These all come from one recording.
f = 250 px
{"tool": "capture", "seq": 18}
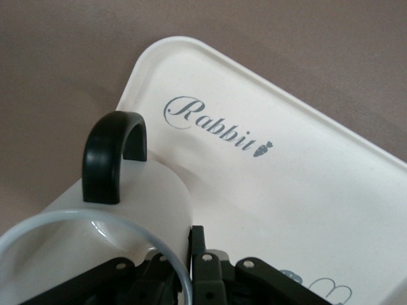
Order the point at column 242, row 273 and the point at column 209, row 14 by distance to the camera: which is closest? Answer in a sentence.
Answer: The point at column 242, row 273 is in front.
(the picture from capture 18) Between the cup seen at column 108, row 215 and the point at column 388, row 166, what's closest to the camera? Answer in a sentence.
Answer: The cup seen at column 108, row 215 sits closer.
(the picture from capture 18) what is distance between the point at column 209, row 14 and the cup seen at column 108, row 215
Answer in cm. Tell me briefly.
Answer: approx 14.6 cm
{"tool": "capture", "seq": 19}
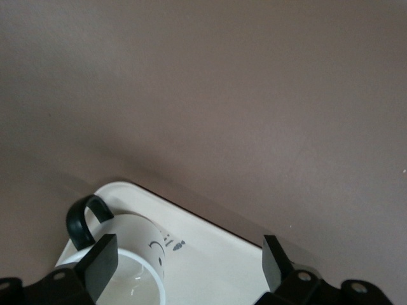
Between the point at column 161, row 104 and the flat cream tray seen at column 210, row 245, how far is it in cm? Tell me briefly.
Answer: Best guess: 17.2 cm.
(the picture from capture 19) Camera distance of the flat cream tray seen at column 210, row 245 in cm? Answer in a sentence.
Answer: That's 29.0 cm.
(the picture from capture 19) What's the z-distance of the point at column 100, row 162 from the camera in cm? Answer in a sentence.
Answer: It's roughly 26.8 cm from the lens.
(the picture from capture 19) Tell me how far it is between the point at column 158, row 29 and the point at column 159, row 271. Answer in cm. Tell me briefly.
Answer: Approximately 23.6 cm.
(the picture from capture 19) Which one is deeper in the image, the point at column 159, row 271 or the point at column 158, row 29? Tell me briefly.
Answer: The point at column 158, row 29, by depth.
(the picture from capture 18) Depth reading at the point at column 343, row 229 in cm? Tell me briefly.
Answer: Depth: 21.1 cm.
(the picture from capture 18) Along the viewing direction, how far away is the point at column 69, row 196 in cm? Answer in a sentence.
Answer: It's 11.2 cm away.
